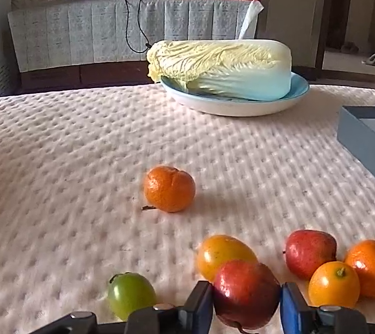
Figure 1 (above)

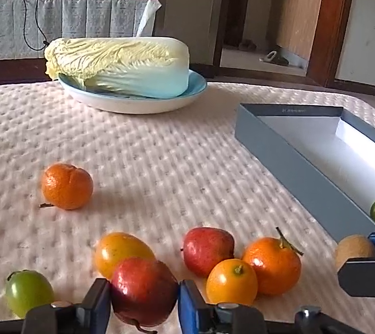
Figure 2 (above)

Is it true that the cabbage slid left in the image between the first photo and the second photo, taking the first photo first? Yes.
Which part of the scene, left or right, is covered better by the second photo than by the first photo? Right.
